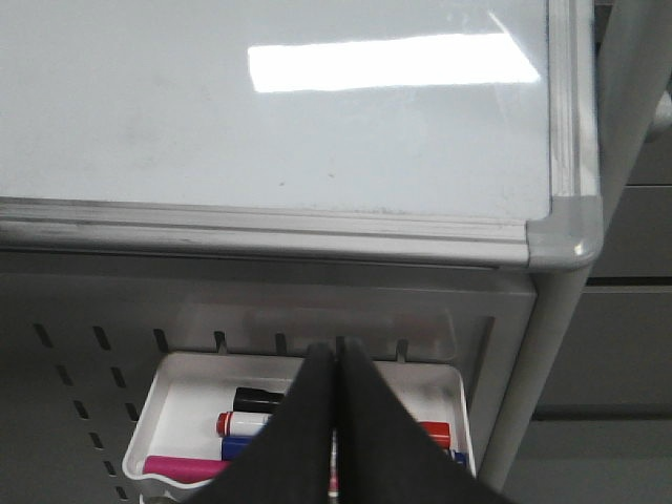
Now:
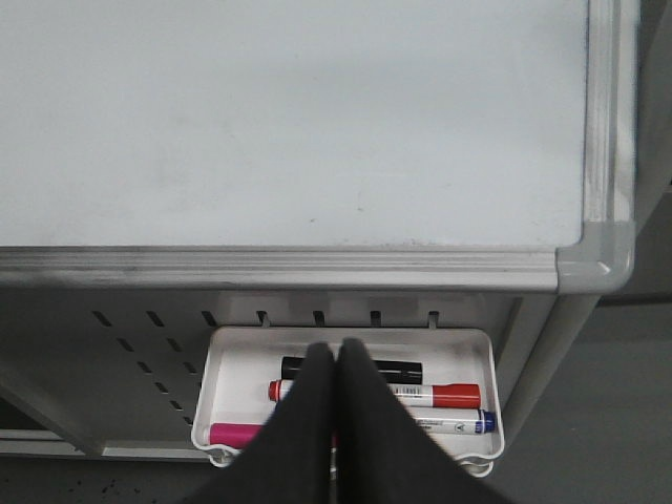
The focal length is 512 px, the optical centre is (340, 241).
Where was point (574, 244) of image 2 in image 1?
[543, 218]
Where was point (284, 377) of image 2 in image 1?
[235, 409]
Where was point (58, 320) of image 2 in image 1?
out of view
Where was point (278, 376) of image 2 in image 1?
[230, 408]
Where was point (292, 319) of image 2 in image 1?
[252, 346]
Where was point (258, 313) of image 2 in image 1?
[216, 334]
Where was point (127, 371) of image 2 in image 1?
[60, 414]
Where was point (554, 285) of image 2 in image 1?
[525, 256]
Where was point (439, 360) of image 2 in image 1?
[407, 401]
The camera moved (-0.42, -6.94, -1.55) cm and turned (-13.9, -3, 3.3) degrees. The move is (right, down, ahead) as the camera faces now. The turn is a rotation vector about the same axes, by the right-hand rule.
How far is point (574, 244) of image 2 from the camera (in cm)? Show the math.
Match in image 1: (543, 218)
Lens distortion: small
Corrected for the turn = (543, 218) rotated by (13.9, 3, -3.3) degrees = (579, 74)
Disparity in y = 74 − 244 = -170 px
Pixels from centre = 74 − 241 = -167 px
Depth = (focal length × move down − pixels from centre × move ahead) ÷ disparity = (512 × (-6.94) − (-167) × (-1.55)) ÷ (-170) = (-3553.28 − 258.85) ÷ (-170) = -3812.13 ÷ (-170) = 22.4 cm
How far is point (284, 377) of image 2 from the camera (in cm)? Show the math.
Match in image 1: (235, 409)
Lens distortion: small
Corrected for the turn = (235, 409) rotated by (13.9, 3, -3.3) degrees = (273, 283)
Disparity in y = 283 − 377 = -94 px
Pixels from centre = 283 − 241 = 42 px
Depth = (focal length × move down − pixels from centre × move ahead) ÷ disparity = (512 × (-6.94) − 42 × (-1.55)) ÷ (-94) = (-3553.28 − (-65.1)) ÷ (-94) = -3488.18 ÷ (-94) = 37.1 cm
